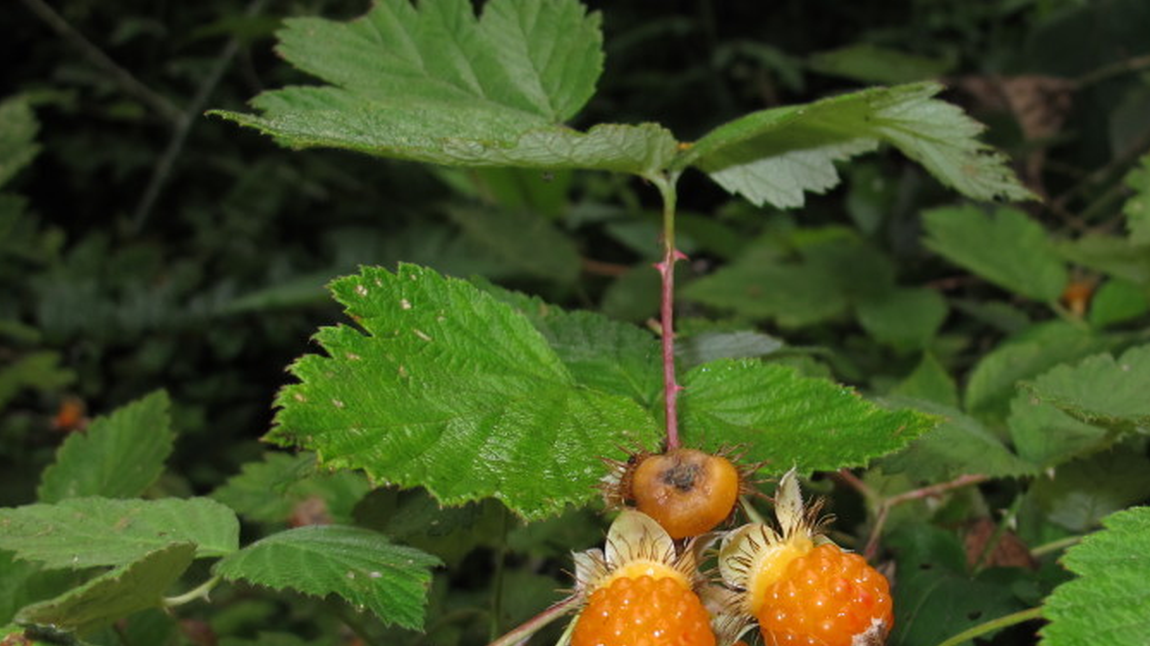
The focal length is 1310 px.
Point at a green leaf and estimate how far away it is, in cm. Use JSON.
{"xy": [458, 85], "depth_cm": 13.7}
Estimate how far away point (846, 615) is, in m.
0.101
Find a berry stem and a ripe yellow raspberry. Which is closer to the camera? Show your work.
Berry stem: at (667, 304), depth ≈ 11.8 cm
Ripe yellow raspberry: at (640, 626), depth ≈ 9.8 cm
Comparison: 9.8 < 11.8
Answer: ripe yellow raspberry
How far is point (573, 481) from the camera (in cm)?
10.6
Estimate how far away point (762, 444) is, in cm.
11.4
